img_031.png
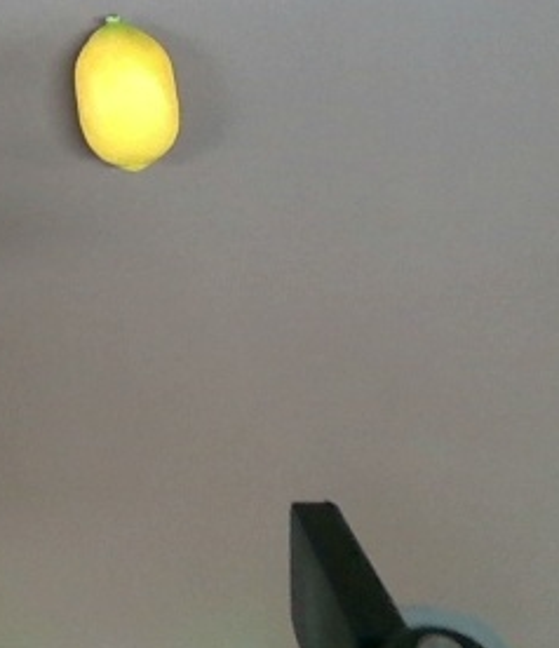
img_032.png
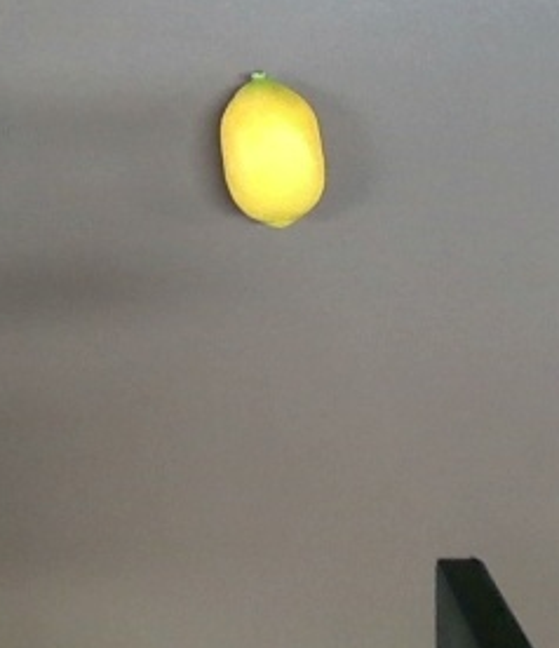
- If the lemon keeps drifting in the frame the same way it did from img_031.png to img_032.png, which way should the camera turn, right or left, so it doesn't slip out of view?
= right
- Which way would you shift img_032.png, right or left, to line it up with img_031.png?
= left
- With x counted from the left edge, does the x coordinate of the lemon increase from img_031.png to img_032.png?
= yes
